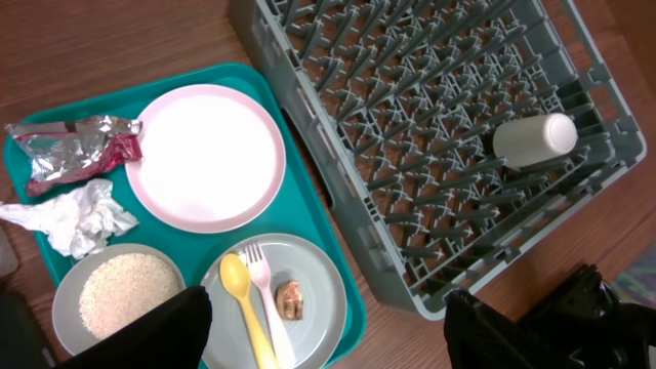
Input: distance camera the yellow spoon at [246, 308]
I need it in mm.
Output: 399 millimetres
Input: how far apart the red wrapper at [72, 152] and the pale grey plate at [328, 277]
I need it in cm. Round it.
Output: 32 centimetres
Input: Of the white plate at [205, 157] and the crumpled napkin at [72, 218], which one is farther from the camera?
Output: the white plate
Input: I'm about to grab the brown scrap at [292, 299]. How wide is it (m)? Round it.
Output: 0.03 metres
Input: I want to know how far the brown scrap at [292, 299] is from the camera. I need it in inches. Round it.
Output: 16 inches
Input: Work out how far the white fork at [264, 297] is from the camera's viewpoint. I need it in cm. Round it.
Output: 41 centimetres
